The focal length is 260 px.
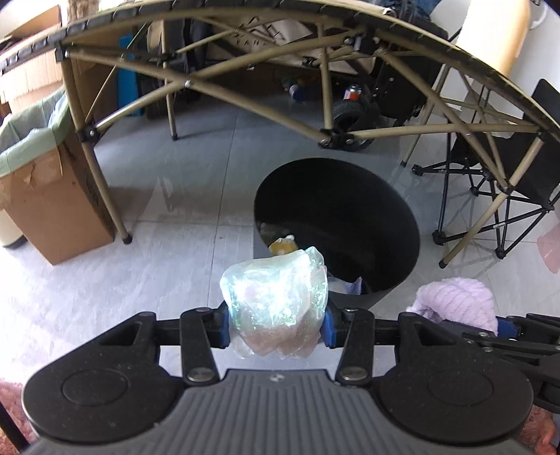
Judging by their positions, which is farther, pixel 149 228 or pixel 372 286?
pixel 149 228

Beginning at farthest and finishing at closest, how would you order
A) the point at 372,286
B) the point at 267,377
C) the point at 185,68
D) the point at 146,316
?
the point at 185,68, the point at 372,286, the point at 146,316, the point at 267,377

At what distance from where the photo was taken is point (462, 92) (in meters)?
1.150

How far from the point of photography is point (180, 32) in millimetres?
545

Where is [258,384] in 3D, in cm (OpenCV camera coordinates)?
(-0.5, 3.6, 5.6)

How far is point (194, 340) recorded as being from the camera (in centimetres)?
7.6

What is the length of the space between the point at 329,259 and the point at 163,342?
0.475 m

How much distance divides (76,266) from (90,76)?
2.044 feet

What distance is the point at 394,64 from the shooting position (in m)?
0.236

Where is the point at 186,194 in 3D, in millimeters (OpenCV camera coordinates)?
(-245, -105, 663)

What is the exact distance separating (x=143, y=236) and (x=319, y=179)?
43.3 cm

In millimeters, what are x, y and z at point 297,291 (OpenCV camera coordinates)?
(9, 26, 117)

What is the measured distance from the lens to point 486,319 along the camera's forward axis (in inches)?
5.51

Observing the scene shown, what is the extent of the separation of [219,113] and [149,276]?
2.269ft

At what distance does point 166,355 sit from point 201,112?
2.858 ft

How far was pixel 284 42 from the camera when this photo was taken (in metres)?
0.625

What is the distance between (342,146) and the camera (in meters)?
0.347

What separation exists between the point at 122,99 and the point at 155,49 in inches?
12.25

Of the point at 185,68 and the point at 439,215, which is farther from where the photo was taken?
the point at 439,215

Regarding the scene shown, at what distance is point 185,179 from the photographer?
0.696 m

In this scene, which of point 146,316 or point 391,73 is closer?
point 146,316

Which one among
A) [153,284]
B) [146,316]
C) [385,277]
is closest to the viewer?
[146,316]

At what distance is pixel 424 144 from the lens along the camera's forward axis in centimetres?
100.2
